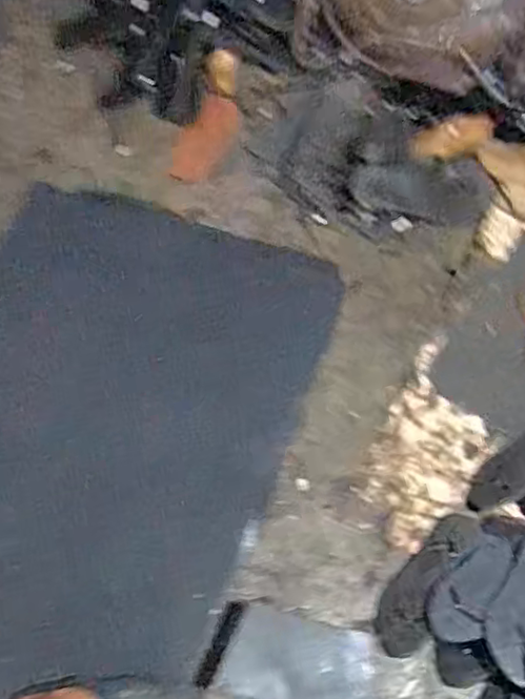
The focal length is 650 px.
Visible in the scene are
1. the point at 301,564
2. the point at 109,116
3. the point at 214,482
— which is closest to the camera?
the point at 301,564

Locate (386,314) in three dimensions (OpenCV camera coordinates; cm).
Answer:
(22.5, -6.0, 124.0)

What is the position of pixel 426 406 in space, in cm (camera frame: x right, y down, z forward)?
(27.7, 10.0, 114.4)

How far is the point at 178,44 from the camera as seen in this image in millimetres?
1517

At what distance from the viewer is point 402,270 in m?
1.294

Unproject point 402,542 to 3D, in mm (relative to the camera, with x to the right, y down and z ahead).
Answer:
(217, 305, 1031)

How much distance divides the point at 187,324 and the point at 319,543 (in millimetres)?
502

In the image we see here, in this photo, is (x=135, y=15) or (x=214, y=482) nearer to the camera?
(x=214, y=482)

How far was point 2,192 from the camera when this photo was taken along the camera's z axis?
1.402m

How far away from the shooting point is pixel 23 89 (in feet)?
5.146

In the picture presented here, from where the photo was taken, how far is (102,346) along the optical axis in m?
1.282

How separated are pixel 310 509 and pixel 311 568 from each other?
0.308 ft

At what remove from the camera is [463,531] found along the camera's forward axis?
40.42 inches

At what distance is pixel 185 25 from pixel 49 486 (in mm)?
1055

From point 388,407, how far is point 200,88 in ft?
2.846

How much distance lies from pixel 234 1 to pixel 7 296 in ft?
2.726

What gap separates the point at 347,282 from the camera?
1285 millimetres

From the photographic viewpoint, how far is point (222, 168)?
144.2 centimetres

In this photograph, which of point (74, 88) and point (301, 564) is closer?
point (301, 564)

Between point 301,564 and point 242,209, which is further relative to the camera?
point 242,209

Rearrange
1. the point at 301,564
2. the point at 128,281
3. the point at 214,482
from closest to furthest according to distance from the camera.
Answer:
the point at 301,564 → the point at 214,482 → the point at 128,281

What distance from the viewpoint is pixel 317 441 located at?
1.116 m

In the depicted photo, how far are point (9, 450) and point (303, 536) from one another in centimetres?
58.5
